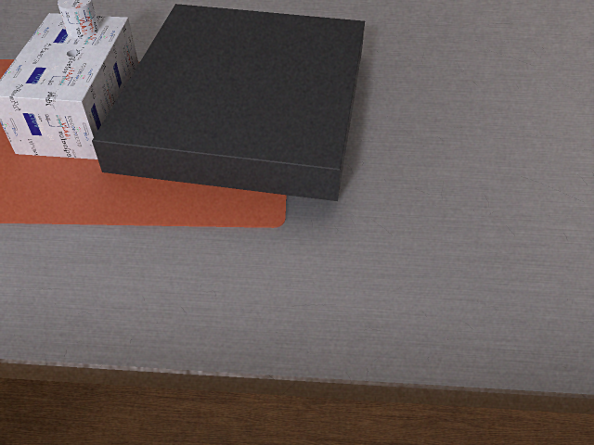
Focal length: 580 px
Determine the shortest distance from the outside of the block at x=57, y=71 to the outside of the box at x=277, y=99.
approx. 0.8 centimetres

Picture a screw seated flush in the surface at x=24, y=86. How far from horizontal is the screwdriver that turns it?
approx. 90 degrees

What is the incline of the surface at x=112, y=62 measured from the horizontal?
approx. 90 degrees

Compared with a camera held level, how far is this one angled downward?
approx. 49 degrees

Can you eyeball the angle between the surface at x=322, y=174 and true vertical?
approx. 0 degrees

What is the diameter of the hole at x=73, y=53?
approx. 1.2 centimetres

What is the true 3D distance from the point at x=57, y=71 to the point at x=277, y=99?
approx. 19.6 centimetres

